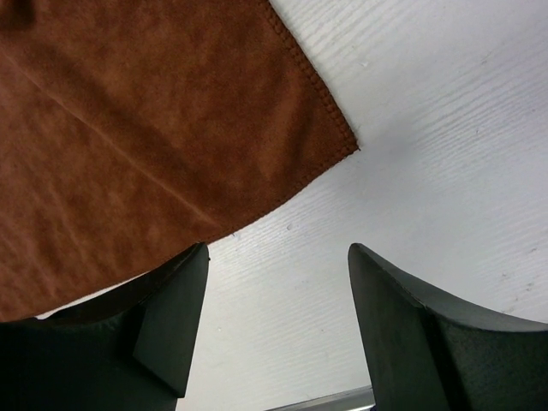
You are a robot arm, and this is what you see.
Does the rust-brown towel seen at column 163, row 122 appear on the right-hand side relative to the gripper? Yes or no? No
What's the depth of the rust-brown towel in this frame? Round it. 21 centimeters
